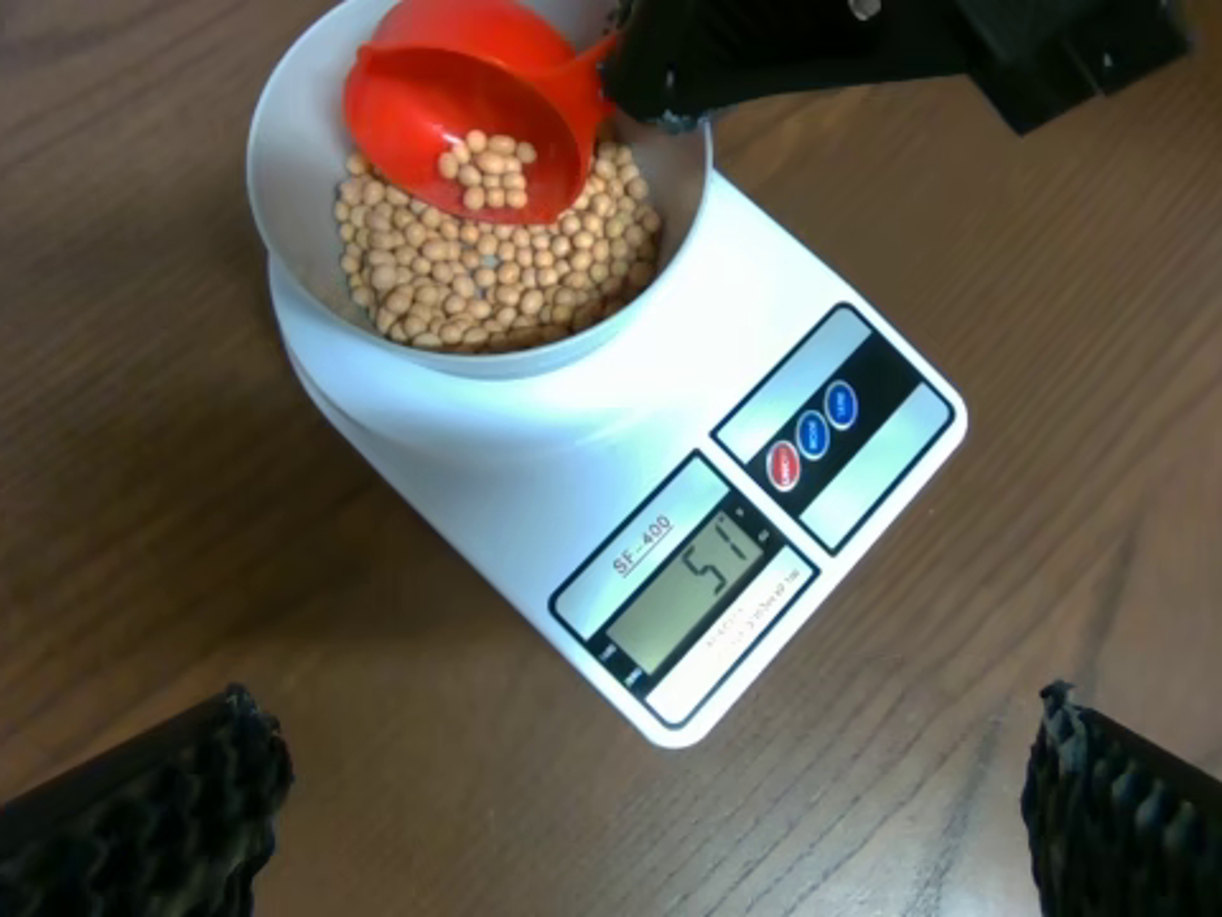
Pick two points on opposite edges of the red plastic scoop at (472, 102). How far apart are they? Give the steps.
Actual size ≈ 6.1 cm
Endpoints: (357, 60), (591, 147)
Size in the image = √((591 − 357)² + (147 − 60)²) = 250 px
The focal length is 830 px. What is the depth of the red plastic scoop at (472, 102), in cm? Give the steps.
Depth = focal length × actual size / size in the image = 830 × 6.1 / 250 = 20.3 cm
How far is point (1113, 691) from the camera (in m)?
0.272
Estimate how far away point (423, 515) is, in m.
0.247
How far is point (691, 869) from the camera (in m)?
0.248
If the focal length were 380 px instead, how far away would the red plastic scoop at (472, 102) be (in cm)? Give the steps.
Depth = focal length × actual size / size in the image = 380 × 6.1 / 250 = 9.3 cm
